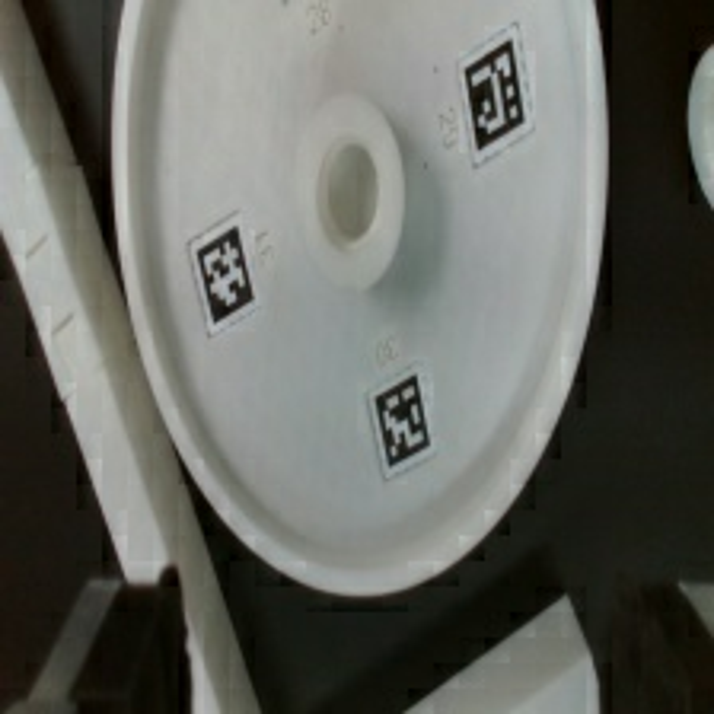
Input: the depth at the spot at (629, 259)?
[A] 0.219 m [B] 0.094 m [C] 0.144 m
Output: [A] 0.219 m
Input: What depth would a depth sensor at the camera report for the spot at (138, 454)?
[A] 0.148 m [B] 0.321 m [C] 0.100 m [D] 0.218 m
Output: [D] 0.218 m
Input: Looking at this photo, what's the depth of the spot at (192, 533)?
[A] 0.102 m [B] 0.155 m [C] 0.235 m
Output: [C] 0.235 m
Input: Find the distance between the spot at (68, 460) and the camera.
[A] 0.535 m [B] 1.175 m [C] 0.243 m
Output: [C] 0.243 m
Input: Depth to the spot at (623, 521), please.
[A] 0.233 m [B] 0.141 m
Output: [A] 0.233 m
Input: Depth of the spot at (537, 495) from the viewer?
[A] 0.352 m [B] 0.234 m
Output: [B] 0.234 m
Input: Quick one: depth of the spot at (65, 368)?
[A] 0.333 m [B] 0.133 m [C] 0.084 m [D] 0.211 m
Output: [D] 0.211 m
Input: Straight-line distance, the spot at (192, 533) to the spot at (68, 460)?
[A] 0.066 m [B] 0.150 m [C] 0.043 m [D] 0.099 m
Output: [A] 0.066 m
